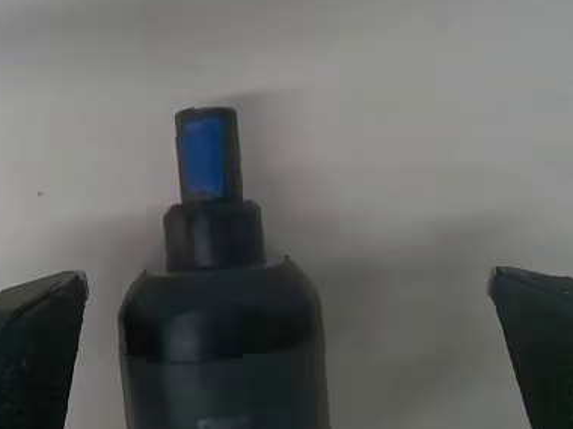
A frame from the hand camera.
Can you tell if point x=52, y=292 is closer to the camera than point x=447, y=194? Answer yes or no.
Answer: Yes.
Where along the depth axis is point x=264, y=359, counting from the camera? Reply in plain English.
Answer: It's roughly 92 mm from the lens.
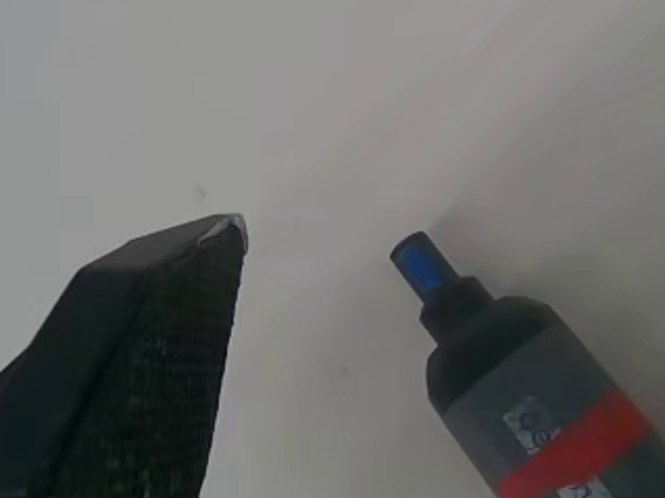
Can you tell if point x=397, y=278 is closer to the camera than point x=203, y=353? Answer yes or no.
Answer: No.
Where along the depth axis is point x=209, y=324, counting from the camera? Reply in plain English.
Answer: It's roughly 94 mm from the lens.
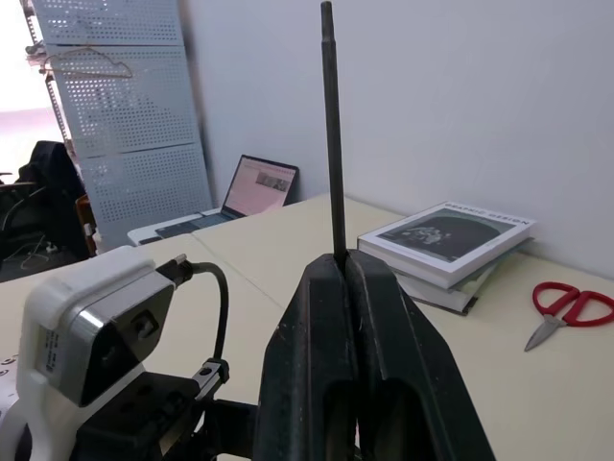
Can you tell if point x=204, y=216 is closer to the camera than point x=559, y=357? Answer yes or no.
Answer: No.
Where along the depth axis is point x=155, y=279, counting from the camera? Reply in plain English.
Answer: It's roughly 155 mm from the lens.
